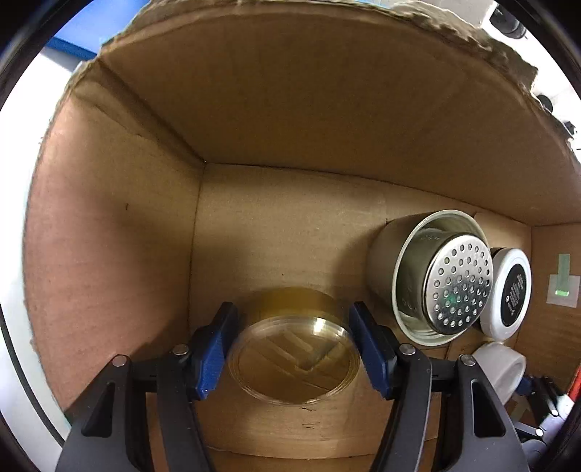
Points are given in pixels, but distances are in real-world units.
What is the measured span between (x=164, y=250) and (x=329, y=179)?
96 millimetres

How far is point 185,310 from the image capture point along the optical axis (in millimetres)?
117

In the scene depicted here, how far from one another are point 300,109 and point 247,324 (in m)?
0.09

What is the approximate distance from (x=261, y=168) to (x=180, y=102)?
65 millimetres

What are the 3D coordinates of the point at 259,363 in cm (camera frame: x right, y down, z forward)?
(-1.4, 5.4, 9.0)

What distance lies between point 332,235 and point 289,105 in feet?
0.24

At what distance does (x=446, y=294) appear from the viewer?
73mm

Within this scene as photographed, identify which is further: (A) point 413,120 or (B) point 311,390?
(B) point 311,390

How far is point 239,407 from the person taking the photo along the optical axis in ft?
0.40

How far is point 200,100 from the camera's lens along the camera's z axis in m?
0.06

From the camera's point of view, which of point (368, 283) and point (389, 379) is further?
point (368, 283)

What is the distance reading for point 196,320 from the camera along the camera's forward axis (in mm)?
122

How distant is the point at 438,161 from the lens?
8.7 centimetres

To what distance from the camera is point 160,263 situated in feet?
0.29

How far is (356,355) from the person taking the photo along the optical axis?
0.09 metres

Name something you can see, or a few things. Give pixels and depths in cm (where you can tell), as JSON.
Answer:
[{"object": "round gold tin", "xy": [295, 359], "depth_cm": 9.1}, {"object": "cardboard box", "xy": [283, 109], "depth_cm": 7.0}, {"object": "perforated insert", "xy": [435, 279], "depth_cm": 7.3}, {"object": "black label", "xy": [510, 292]}]

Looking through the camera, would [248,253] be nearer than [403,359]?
No

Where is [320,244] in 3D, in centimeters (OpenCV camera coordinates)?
(1.7, -0.1, 12.2)
